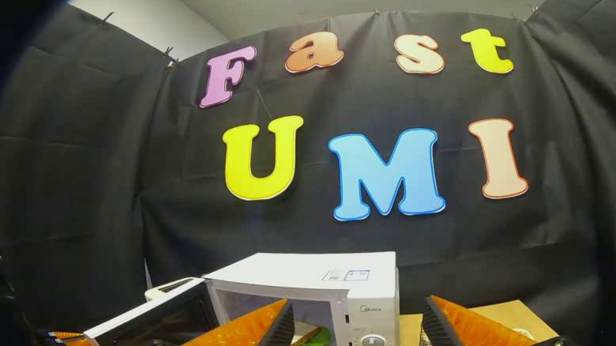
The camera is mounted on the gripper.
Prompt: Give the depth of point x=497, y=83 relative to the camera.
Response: 671 mm.

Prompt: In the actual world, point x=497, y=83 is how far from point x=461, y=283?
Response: Looks like 808 mm.

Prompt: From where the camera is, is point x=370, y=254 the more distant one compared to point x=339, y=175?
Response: no

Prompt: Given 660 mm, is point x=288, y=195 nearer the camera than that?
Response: no

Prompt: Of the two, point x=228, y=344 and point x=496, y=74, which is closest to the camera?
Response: That's point x=228, y=344.

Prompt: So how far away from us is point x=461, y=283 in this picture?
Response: Its depth is about 593 mm.

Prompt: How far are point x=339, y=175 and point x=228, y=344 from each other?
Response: About 722 mm.

